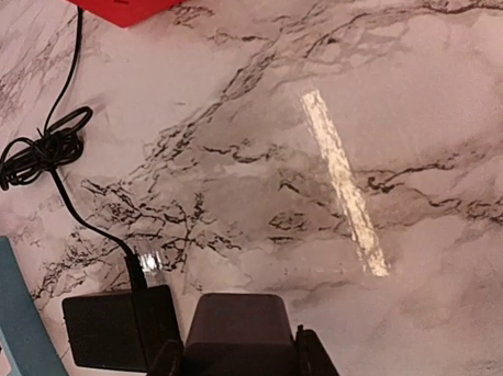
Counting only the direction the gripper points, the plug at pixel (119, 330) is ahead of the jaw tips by 0.04 m.
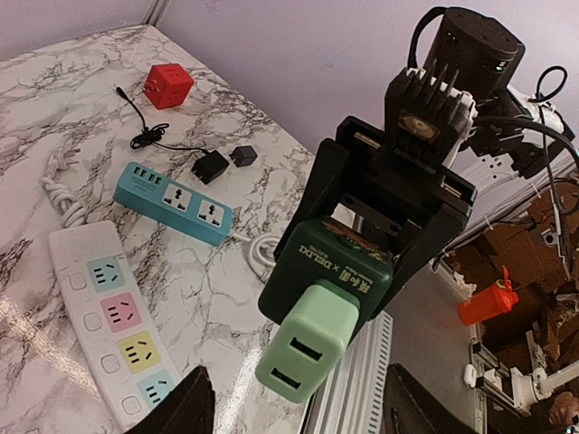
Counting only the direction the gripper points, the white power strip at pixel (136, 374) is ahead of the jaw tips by 0.09 m.
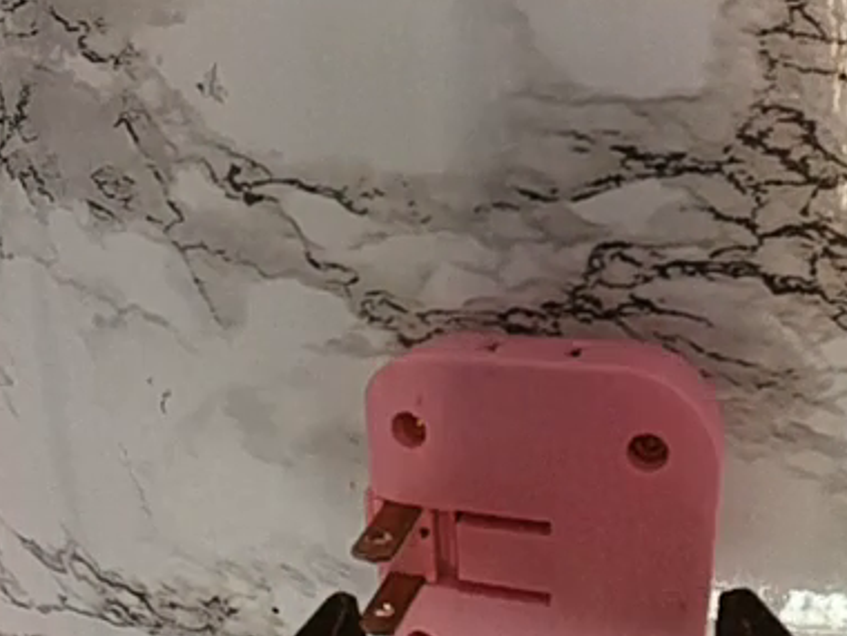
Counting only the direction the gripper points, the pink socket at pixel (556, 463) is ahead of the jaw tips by 0.02 m.
